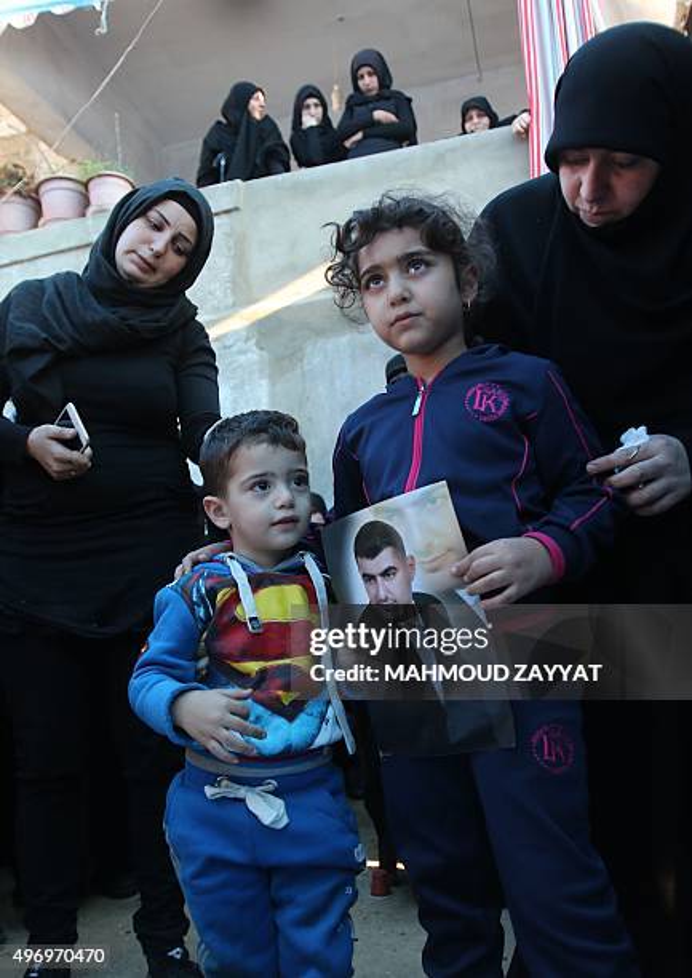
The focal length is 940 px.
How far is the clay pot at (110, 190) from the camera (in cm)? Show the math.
Edges: (86, 187), (133, 187)
Real span ≈ 29.3 cm
Span in the image = 133 - 86 = 47 px
Distance from the camera = focal length * real span / span in the image = 940 * 29.3 / 47 = 586.0 cm
